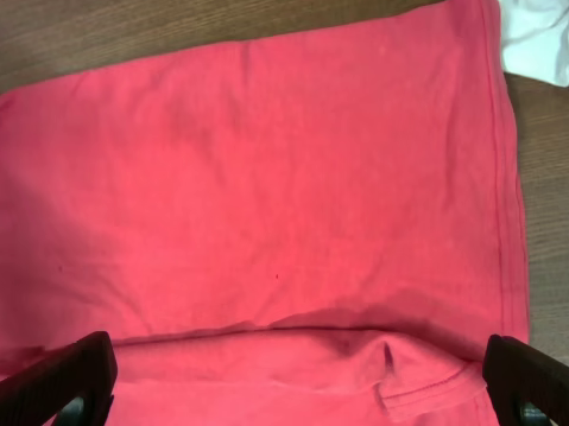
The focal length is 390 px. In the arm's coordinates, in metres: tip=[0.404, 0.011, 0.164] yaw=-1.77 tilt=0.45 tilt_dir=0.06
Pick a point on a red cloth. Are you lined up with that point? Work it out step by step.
Red cloth: pixel (235, 201)
Spot straight below the gripper: (338, 262)
Gap right in the picture ≈ -0.074 m
Gap up in the picture ≈ 0.043 m
Picture right, in the arm's axes = (cos(yaw), sin(yaw)) = (cos(-1.77), sin(-1.77)) = (-0.198, -0.980)
Picture up, in the arm's axes = (-sin(yaw), cos(yaw)) = (0.980, -0.198)
Move = gap right × picture right + gap up × picture up = -0.074 × (-0.198, -0.980) + 0.043 × (0.980, -0.198) = (0.057, 0.064) m
Goal = tip + move = (0.404, 0.011) + (0.057, 0.064) = (0.461, 0.075) m
Length of the move = √(0.057² + 0.064²) = 0.086 m
Lined up (within 0.02 m)? 0.086 ≥ 0.02, so no
